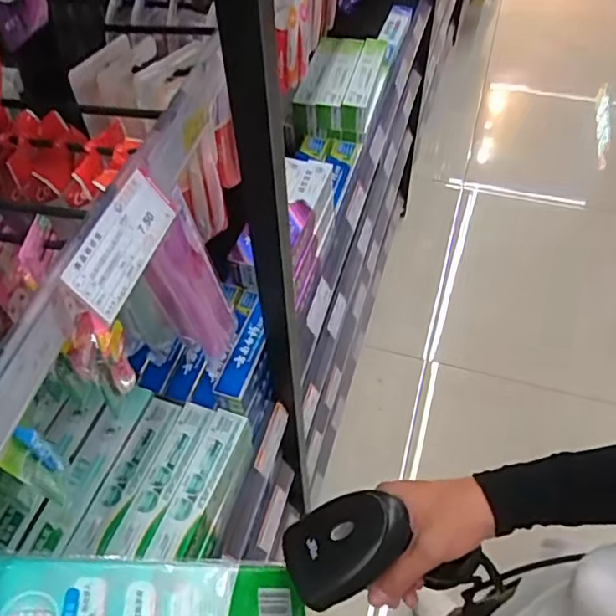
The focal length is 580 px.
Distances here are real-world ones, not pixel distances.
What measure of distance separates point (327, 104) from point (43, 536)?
786 millimetres

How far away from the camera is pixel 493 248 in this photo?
2098mm

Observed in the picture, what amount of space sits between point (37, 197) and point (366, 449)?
4.759 ft

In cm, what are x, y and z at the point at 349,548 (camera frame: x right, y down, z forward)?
(2.9, 16.8, 40.5)

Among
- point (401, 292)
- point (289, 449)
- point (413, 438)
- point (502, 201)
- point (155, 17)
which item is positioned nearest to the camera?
point (155, 17)

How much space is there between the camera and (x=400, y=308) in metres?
2.391

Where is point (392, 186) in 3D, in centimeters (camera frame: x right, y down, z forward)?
(23.1, -33.4, 159.2)

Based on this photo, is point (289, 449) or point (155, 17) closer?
point (155, 17)

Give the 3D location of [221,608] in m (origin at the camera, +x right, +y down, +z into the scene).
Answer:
(-0.061, 0.210, 0.407)

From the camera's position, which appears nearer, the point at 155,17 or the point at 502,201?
the point at 155,17

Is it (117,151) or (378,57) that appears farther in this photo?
(378,57)

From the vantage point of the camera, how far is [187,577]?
1.344 feet

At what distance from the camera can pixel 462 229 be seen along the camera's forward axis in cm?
210.4

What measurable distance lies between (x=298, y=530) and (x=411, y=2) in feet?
4.571

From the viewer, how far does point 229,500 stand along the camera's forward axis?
692 millimetres

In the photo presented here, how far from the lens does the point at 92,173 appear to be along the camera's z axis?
1.383 feet

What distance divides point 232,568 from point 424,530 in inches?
5.67

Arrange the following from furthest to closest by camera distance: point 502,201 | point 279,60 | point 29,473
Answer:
point 502,201 → point 279,60 → point 29,473

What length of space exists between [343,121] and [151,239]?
2.490 feet

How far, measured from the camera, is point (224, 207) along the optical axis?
2.074ft

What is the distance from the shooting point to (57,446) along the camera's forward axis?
657 mm

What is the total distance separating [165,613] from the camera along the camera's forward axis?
0.389 metres

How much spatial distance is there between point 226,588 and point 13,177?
33.7 centimetres
